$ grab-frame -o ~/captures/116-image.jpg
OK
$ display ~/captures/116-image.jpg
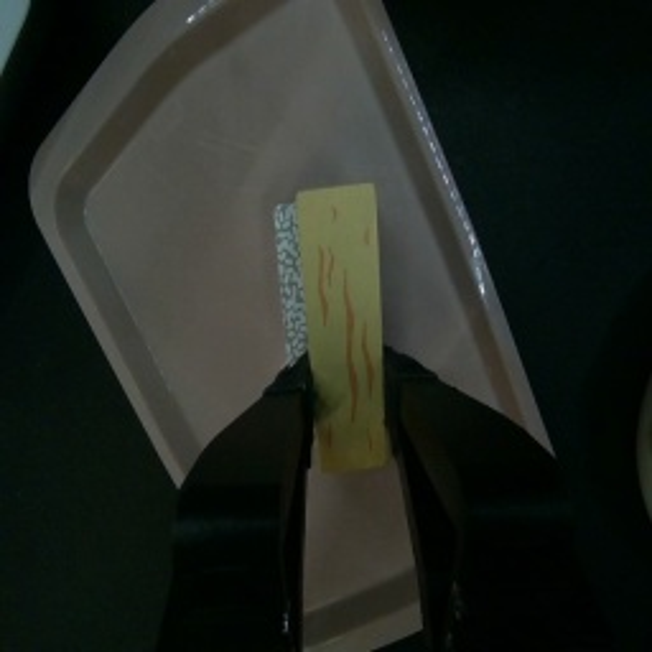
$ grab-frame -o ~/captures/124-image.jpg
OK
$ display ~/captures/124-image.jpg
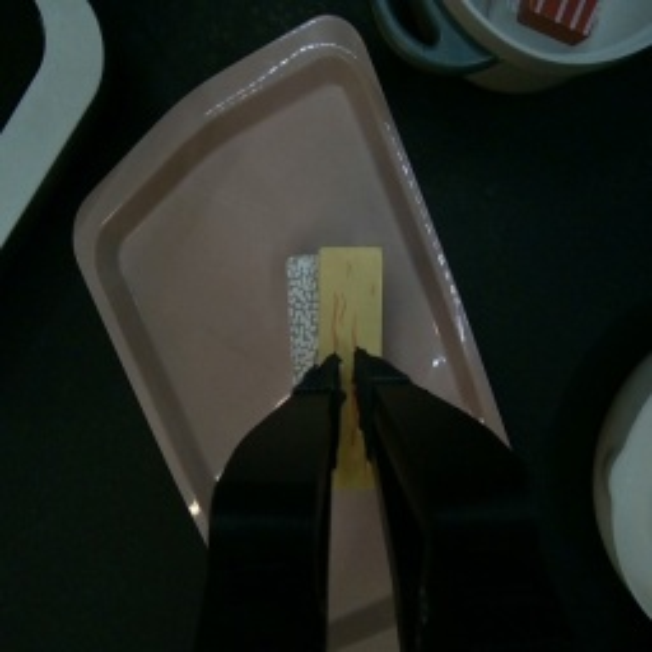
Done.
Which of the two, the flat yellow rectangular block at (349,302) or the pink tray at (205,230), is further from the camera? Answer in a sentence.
My answer is the pink tray.
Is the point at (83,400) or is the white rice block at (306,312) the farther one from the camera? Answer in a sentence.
The point at (83,400) lies farther out.
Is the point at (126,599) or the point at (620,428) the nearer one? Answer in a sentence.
The point at (620,428) is nearer.
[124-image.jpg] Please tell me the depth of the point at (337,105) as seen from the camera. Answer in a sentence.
I'd say 0.176 m.
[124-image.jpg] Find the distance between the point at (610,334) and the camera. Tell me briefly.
0.184 m or so.
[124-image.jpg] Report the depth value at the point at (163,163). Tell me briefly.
Close to 0.173 m.
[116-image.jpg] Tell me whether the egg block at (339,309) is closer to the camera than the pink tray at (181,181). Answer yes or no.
Yes
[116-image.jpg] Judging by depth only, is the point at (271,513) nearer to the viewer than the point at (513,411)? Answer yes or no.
Yes
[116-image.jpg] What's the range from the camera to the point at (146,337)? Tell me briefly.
0.171 m or so.
